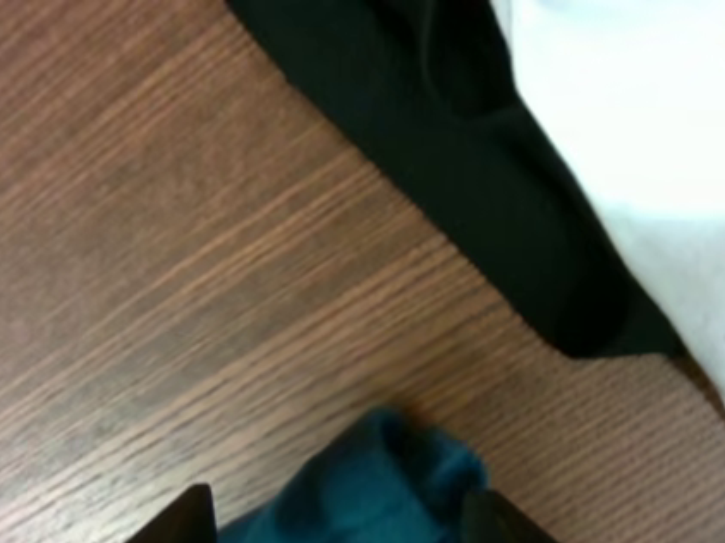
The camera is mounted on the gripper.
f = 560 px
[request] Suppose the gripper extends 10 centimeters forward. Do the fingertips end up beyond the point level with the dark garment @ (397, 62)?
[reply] Yes.
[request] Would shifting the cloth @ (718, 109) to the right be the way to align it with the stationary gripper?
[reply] No.
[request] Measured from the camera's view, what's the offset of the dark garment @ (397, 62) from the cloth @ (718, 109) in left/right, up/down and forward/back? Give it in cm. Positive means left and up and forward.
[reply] (5.3, 1.8, 2.2)
